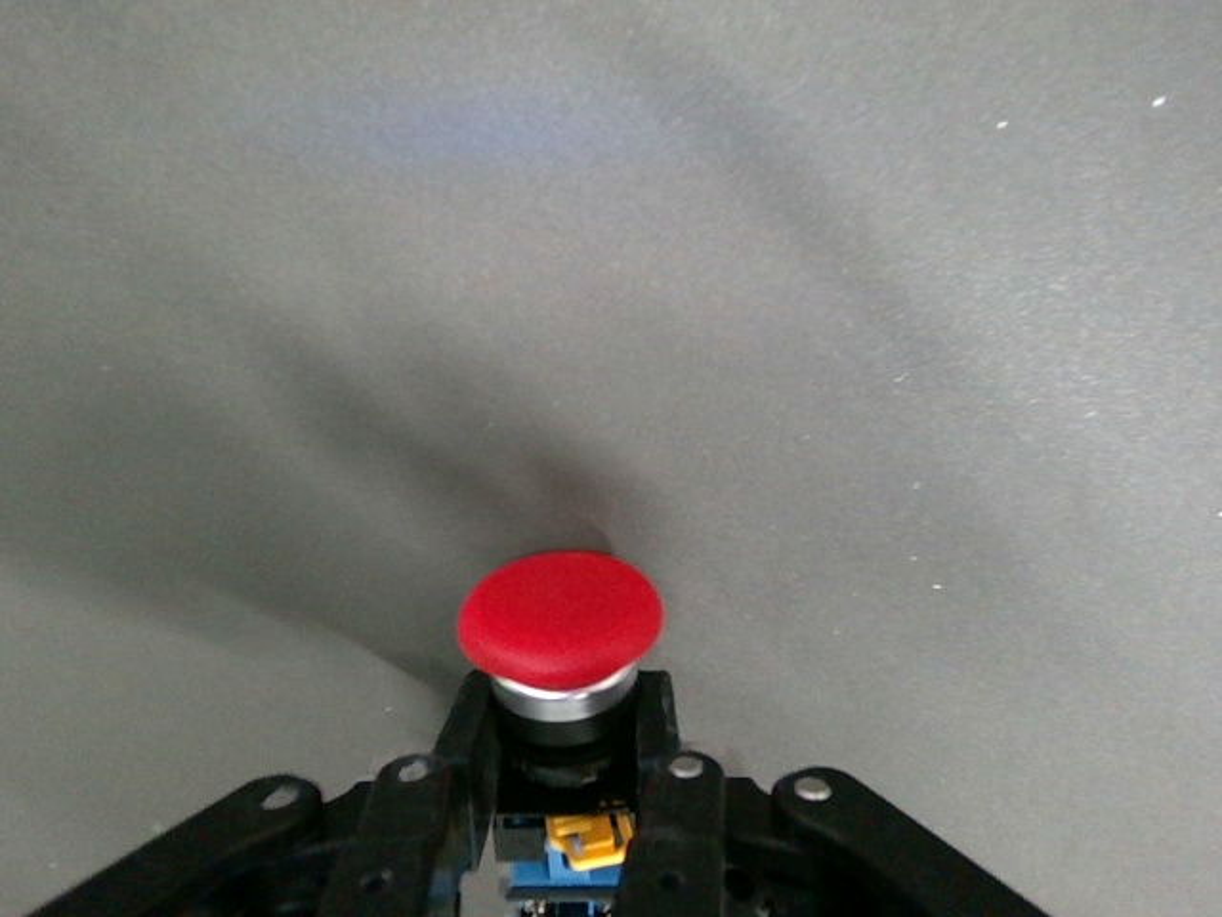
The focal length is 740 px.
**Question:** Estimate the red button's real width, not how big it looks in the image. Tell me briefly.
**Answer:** Probably around 3.8 centimeters.

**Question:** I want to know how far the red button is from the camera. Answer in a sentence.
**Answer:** The depth is 13.6 centimeters.

